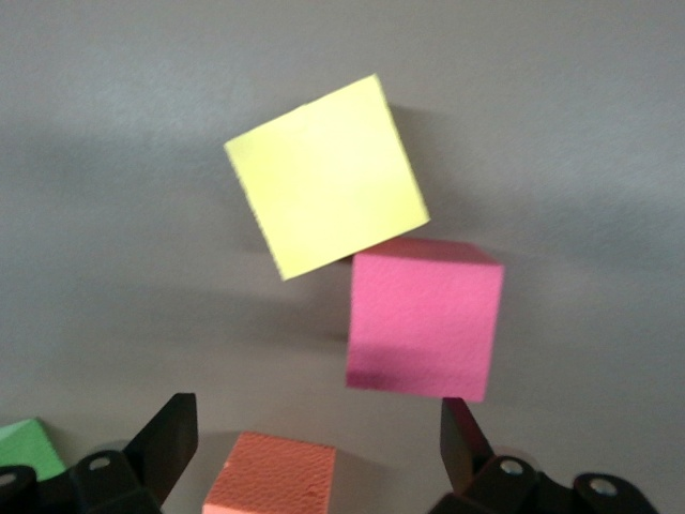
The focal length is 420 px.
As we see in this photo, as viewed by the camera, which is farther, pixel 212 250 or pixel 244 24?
pixel 212 250

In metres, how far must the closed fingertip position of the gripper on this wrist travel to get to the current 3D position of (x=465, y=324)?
0.07

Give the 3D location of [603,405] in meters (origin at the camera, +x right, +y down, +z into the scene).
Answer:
(0.147, 0.082, 0.235)

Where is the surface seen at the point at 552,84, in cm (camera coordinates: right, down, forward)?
(10.1, -8.7, 20.1)

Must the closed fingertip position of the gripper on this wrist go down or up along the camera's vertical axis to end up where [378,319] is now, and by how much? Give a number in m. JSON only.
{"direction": "up", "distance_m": 0.038}

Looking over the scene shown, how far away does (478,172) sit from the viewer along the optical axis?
21.3cm

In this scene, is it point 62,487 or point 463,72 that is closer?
point 62,487

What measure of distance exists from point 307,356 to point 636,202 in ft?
0.64

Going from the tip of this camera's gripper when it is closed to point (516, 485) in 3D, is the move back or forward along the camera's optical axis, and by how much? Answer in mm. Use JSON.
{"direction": "back", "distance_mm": 66}

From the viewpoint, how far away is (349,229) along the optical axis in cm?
16.5

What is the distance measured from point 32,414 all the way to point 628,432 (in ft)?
1.21

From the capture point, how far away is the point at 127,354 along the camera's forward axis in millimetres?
253

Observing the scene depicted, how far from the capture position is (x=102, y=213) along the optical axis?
0.23 m

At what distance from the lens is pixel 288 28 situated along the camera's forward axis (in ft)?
0.67

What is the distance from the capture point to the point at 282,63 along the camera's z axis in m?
0.21

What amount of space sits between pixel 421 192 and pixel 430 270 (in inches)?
2.55

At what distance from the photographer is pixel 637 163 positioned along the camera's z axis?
20.5cm

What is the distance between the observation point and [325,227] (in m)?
0.17

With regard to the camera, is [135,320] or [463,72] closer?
[463,72]

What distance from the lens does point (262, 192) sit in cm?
16.5

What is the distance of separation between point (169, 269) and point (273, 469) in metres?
0.13

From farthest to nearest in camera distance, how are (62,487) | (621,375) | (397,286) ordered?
(621,375) > (397,286) > (62,487)

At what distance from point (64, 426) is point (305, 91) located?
0.854ft

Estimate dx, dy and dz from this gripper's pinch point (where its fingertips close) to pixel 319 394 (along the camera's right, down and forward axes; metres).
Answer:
(-0.005, 0.018, 0.084)

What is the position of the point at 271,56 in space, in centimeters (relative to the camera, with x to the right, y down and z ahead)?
(-3.8, -10.4, 20.9)

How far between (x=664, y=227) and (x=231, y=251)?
229mm

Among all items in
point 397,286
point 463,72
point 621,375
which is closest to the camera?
point 397,286
